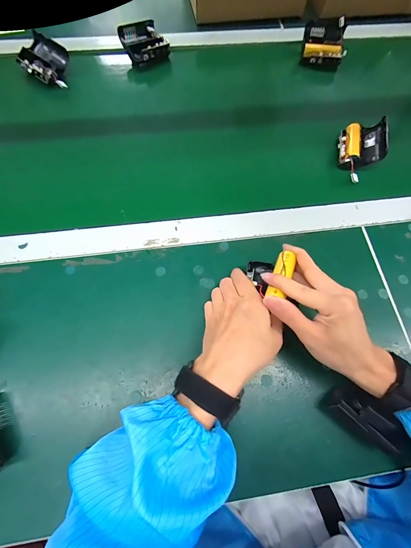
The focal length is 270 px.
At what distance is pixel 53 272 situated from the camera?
0.356 meters

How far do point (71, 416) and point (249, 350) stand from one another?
0.212 m

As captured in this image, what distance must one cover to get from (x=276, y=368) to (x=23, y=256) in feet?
1.184

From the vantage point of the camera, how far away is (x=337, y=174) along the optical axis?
440 millimetres

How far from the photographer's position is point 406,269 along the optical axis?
37.7 cm

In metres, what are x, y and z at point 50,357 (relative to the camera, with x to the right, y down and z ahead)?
(-0.184, 0.099, 0.319)

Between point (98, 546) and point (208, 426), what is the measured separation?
0.371ft

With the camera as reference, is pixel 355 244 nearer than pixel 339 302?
No

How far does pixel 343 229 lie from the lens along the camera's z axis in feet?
1.311

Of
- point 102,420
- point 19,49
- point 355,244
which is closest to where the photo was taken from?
point 102,420

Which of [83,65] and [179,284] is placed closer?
[179,284]

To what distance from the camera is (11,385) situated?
308 millimetres

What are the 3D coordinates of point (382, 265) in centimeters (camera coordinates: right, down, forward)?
(24.9, -1.2, 38.0)

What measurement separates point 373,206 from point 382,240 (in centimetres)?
5.8

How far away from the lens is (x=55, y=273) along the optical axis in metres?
0.356

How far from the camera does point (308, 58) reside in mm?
533

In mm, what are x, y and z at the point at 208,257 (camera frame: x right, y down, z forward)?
(4, -22, 375)

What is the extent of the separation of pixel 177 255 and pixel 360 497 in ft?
1.267

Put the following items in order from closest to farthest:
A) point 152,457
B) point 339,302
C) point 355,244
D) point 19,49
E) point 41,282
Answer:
point 152,457 → point 339,302 → point 41,282 → point 355,244 → point 19,49

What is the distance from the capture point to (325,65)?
54.2cm

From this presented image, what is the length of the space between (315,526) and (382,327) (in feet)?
0.823

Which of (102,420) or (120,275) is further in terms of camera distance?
(120,275)

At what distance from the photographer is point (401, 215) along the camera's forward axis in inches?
16.16
